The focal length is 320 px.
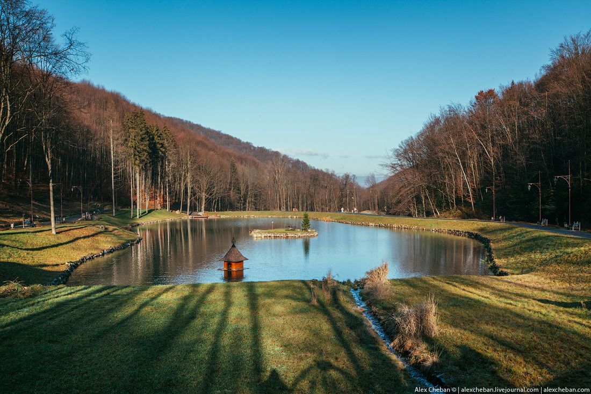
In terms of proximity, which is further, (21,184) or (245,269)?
(21,184)

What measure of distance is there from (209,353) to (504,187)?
51.5 metres

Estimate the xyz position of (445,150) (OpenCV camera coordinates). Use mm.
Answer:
(25924, -8069, 55094)

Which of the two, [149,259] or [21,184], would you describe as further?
[21,184]

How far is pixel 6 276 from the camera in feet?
47.7

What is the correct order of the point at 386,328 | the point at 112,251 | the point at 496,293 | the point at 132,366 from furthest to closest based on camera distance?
the point at 112,251 → the point at 496,293 → the point at 386,328 → the point at 132,366

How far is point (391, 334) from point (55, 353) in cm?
856

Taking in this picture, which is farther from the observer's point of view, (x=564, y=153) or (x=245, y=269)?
(x=564, y=153)

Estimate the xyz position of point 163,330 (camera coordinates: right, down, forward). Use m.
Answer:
(-3.59, 3.64, 8.68)

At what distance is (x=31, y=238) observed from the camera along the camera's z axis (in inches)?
822

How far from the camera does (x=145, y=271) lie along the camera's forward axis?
66.4 ft

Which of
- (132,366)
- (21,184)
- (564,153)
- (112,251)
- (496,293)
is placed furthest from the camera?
(21,184)

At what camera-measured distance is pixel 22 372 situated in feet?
20.9

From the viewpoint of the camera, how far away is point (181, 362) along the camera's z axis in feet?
23.0

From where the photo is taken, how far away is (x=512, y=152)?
4638 centimetres

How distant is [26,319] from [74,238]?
1925 cm

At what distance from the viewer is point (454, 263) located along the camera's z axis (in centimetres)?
2256

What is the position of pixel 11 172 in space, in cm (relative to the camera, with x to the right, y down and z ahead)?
(-4170, -362, 4678)

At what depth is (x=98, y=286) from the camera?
13688 millimetres

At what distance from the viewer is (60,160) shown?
5322 cm

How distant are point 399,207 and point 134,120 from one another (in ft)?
172

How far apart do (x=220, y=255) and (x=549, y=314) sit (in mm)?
21327

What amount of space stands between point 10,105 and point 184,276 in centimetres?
1324
